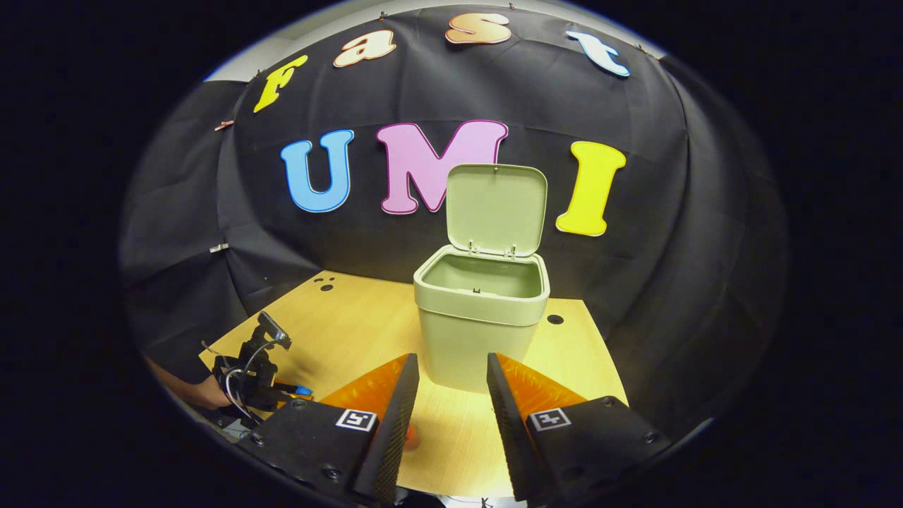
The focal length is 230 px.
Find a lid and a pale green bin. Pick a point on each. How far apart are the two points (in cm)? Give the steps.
Lid: pixel (497, 191), depth: about 40.4 cm
Pale green bin: pixel (481, 281), depth: about 51.5 cm
Gap in the image plane: about 20.3 cm
Depth gap = 51.5 - 40.4 = 11.1 cm
Total distance = sqrt(gap in the image plane^2 + depth gap^2) = sqrt(20.3^2 + 11.1^2) = 23.1 cm
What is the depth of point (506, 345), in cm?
30.1
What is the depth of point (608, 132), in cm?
38.3
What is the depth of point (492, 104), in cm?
42.6
